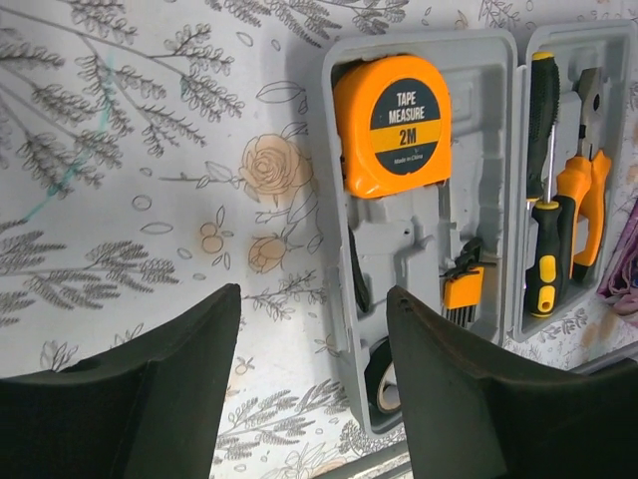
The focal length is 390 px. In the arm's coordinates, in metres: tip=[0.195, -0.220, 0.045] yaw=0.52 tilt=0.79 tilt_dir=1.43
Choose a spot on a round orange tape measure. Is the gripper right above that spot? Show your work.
Round orange tape measure: pixel (393, 105)
Where the gripper would land: (270, 265)
Gap right in the picture ≈ 0.045 m
Gap up in the picture ≈ 0.070 m
Picture right, in the arm's axes = (cos(yaw), sin(yaw)) = (cos(0.52), sin(0.52)) = (0.868, 0.497)
Picture up, in the arm's axes = (-sin(yaw), cos(yaw)) = (-0.497, 0.868)
Move = gap right × picture right + gap up × picture up = 0.045 × (0.868, 0.497) + 0.070 × (-0.497, 0.868) = (0.004, 0.083) m
Goal = tip + move = (0.195, -0.220) + (0.004, 0.083) = (0.199, -0.137) m
Distance to move = √(0.004² + 0.083²) = 0.083 m
Lined up (within 0.02 m)? 0.083 ≥ 0.02, so no
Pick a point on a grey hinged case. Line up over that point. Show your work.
Grey hinged case: pixel (411, 234)
Where the gripper would land: (270, 265)
Gap right in the picture ≈ 0.076 m
Gap up in the picture ≈ 0.007 m
Picture right, in the arm's axes = (cos(yaw), sin(yaw)) = (cos(0.52), sin(0.52)) = (0.868, 0.497)
Picture up, in the arm's axes = (-sin(yaw), cos(yaw)) = (-0.497, 0.868)
Move = gap right × picture right + gap up × picture up = 0.076 × (0.868, 0.497) + 0.007 × (-0.497, 0.868) = (0.062, 0.044) m
Goal = tip + move = (0.195, -0.220) + (0.062, 0.044) = (0.257, -0.176) m
Distance to move = √(0.062² + 0.044²) = 0.076 m
Lined up to begin with (within 0.02 m)? 0.076 ≥ 0.02, so no
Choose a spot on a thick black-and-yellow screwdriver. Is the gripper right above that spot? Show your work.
Thick black-and-yellow screwdriver: pixel (543, 278)
Where the gripper would land: (270, 265)
Gap right in the picture ≈ 0.192 m
Gap up in the picture ≈ -0.036 m
Picture right, in the arm's axes = (cos(yaw), sin(yaw)) = (cos(0.52), sin(0.52)) = (0.868, 0.497)
Picture up, in the arm's axes = (-sin(yaw), cos(yaw)) = (-0.497, 0.868)
Move = gap right × picture right + gap up × picture up = 0.192 × (0.868, 0.497) + (-0.036) × (-0.497, 0.868) = (0.185, 0.064) m
Goal = tip + move = (0.195, -0.220) + (0.185, 0.064) = (0.380, -0.156) m
Distance to move = √(0.185² + 0.064²) = 0.196 m
Lined up (within 0.02 m)? 0.196 ≥ 0.02, so no
